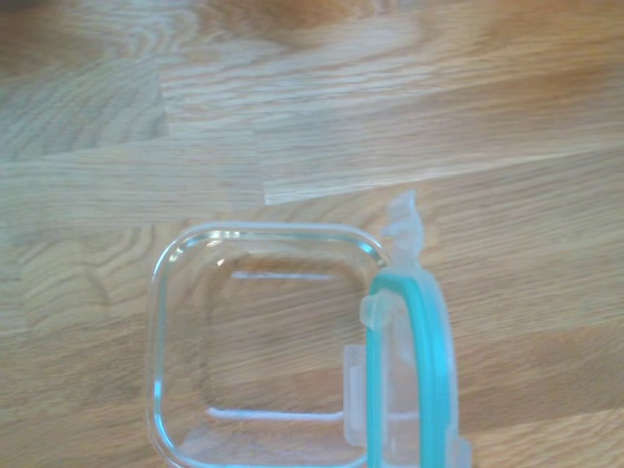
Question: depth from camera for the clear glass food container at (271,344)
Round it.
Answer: 14 inches

